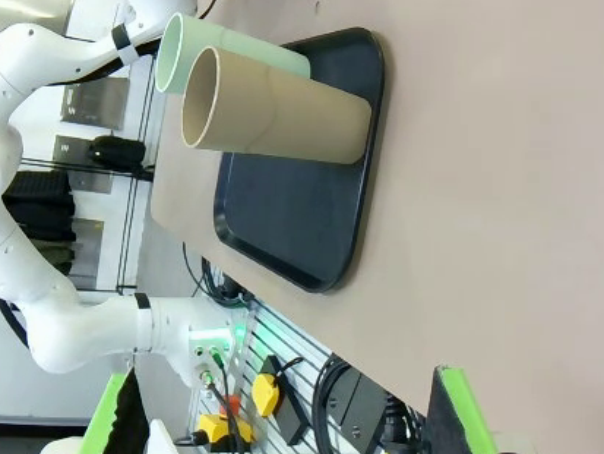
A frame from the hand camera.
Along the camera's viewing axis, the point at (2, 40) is 0.659m out.
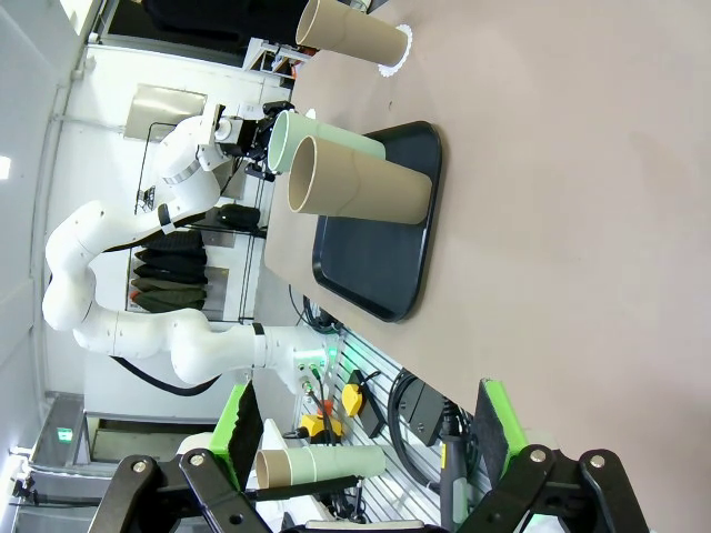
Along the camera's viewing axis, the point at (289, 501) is 1.016m out.
